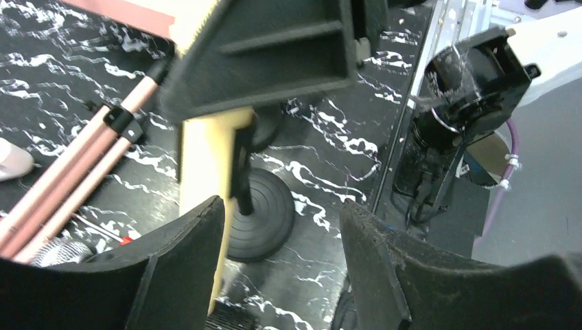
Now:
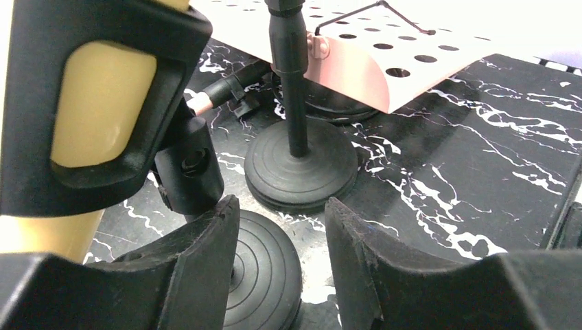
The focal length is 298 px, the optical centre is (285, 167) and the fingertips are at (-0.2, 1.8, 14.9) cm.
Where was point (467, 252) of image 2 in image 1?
[354, 150]
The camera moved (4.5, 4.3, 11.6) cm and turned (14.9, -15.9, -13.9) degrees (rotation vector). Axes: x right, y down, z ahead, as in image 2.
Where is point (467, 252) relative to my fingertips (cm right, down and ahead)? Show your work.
In image 1: (354, 150)
Lens distortion: small
Without the rotation = (354, 150) rotated by (-14.9, 15.9, 13.9) degrees = (445, 262)
Disparity in x = 445 - 467 = -22 px
Pixels from centre = 445 - 285 = 160 px
Depth = (focal length * move right - pixels from centre * move ahead) / disparity = (298 * 4.5 - 160 * 11.6) / (-22) = (1341 - 1856) / (-22) = -515 / (-22) = 23.4 cm
Right of the camera ~ 14.5 cm
Down from the camera ~ 6.7 cm
Offset = (right, down, depth) - fingertips = (14.5, 6.7, 23.4) - (-0.2, 1.8, 14.9) = (14.7, 4.9, 8.5) cm
Is that point where the fingertips would close? no
